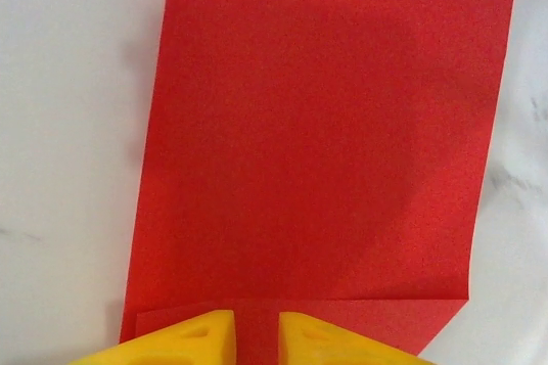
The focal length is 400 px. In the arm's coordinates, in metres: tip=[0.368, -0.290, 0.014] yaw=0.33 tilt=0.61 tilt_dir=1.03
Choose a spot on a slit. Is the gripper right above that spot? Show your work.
Slit: pixel (257, 322)
Where the gripper would land: (255, 331)
Error right in the image ~ 0.000 m
Error up in the image ~ 0.002 m
Image right, in the arm's axes = (cos(yaw), sin(yaw)) = (cos(0.33), sin(0.33)) = (0.946, 0.324)
Image up, in the arm's axes = (-sin(yaw), cos(yaw)) = (-0.324, 0.946)
Move = error right * image right + error up * image up = 0.000 * (0.946, 0.324) + 0.002 * (-0.324, 0.946) = (-0.001, 0.002) m
New position = tip + move = (0.368, -0.290) + (-0.001, 0.002) = (0.367, -0.288) m
Length of the move = sqrt((-0.001)**2 + 0.002**2) = 0.002 m
Lined up (within 0.02 m)? 0.002 < 0.02, so yes
